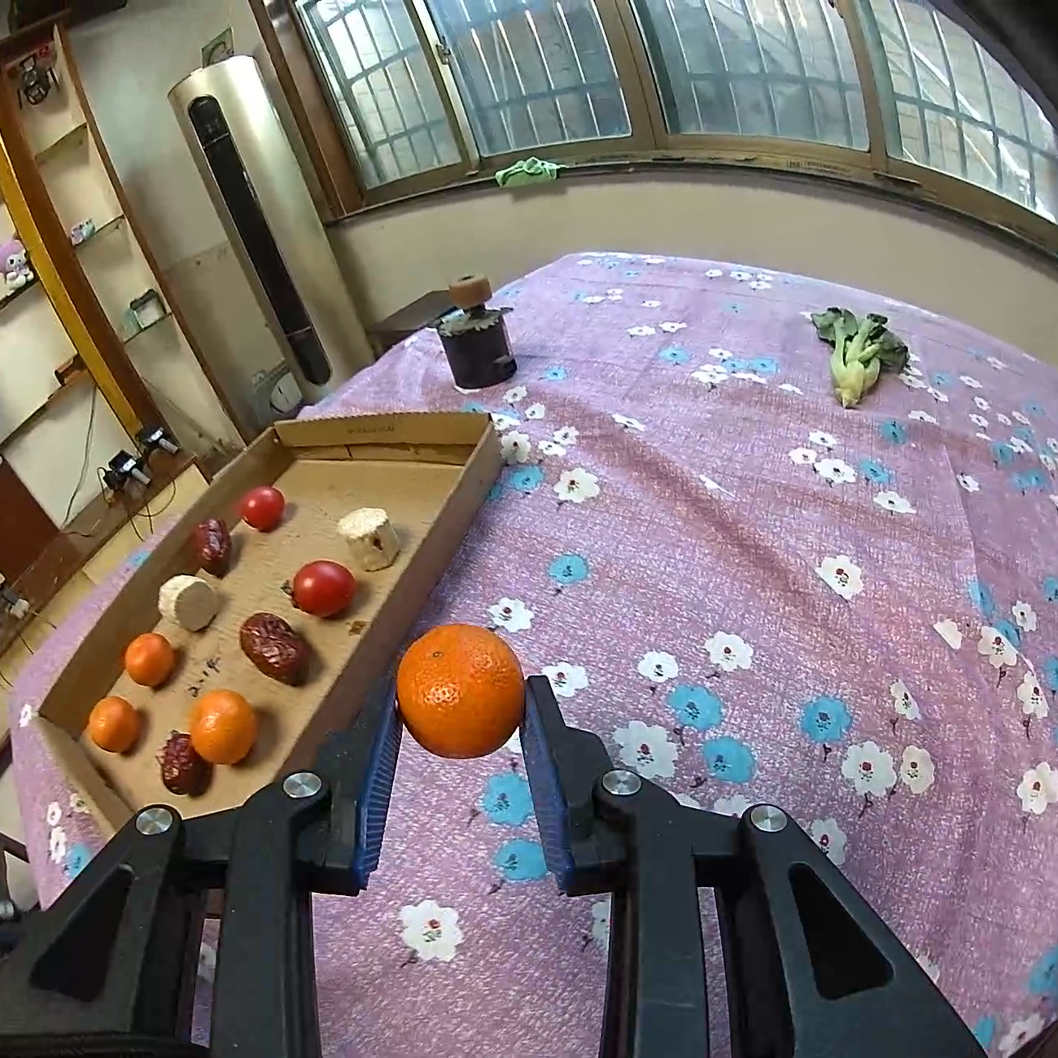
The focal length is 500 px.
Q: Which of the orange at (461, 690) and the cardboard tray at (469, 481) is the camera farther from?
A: The cardboard tray
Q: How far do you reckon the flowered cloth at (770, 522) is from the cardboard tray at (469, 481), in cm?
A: ~16.5 centimetres
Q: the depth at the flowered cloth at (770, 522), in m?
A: ~0.225 metres
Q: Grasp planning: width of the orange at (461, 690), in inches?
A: ~1.1 inches
